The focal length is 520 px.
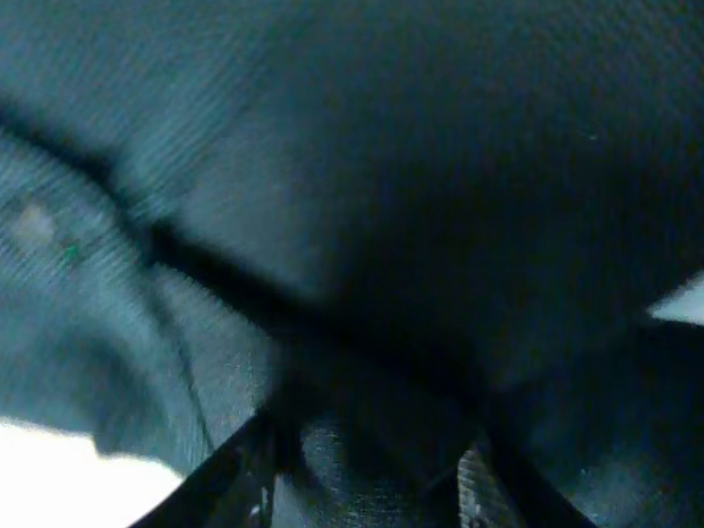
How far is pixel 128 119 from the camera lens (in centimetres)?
10.8

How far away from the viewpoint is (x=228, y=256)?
112 mm

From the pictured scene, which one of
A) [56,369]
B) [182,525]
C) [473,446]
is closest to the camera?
[182,525]

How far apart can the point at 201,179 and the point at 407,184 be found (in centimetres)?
4.4

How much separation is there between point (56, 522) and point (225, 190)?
0.442 ft

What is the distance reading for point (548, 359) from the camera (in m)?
0.10

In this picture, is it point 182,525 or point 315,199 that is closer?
point 182,525

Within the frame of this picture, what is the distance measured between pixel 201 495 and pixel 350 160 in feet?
0.20

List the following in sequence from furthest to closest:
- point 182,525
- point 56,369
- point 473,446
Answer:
point 56,369 > point 473,446 > point 182,525

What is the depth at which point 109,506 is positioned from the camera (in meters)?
0.16

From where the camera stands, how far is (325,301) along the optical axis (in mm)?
107

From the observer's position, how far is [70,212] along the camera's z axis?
0.12 metres

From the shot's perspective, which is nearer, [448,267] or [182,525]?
[182,525]

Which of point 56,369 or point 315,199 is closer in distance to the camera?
point 315,199

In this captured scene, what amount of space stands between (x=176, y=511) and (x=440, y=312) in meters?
0.06

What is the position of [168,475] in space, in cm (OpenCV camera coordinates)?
(-5.1, 5.9, 14.4)

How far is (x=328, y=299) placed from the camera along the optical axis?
0.11 meters

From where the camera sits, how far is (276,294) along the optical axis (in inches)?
4.34

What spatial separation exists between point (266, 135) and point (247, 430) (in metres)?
0.06

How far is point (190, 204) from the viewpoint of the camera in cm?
11.3

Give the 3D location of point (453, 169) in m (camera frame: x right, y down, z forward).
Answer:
(0.019, -0.017, 0.094)

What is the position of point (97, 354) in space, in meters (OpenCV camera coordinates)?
(-0.066, 0.024, 0.136)
